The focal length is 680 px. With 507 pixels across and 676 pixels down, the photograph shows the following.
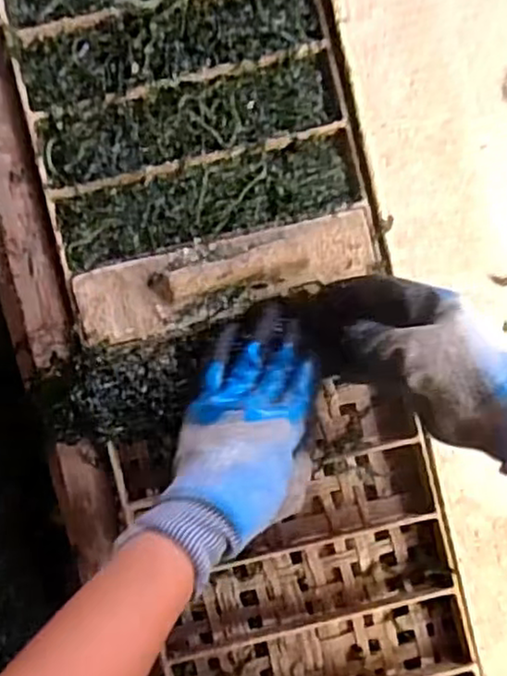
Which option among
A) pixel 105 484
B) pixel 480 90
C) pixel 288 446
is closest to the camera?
pixel 288 446

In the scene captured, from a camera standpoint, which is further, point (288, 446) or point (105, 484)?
point (105, 484)

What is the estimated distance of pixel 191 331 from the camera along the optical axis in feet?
1.708

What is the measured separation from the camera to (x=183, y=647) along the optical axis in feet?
1.594

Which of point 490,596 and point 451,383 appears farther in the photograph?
point 490,596

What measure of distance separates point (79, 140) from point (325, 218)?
0.629 ft

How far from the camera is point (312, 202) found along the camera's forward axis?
543 millimetres

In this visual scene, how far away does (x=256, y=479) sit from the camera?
43.0 cm

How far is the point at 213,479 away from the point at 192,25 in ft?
1.115

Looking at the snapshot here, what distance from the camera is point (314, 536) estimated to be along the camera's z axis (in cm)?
51.8

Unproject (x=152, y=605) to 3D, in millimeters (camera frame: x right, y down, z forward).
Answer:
(-57, 152, 364)

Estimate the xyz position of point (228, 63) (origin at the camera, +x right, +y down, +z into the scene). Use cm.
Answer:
(-2.1, -19.7, 55.5)

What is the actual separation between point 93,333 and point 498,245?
306mm

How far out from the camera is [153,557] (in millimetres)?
380

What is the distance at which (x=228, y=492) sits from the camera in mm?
424

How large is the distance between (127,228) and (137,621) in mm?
295

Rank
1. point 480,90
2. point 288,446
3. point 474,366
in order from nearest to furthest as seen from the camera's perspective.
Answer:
point 474,366
point 288,446
point 480,90

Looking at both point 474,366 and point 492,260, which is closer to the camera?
point 474,366

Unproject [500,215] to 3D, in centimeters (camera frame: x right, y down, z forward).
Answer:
(18.0, -8.4, 54.7)

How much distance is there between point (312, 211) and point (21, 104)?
230 mm

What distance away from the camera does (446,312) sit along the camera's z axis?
431 millimetres

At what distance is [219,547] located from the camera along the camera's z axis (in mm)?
406

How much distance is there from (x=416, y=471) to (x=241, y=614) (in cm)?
17.7
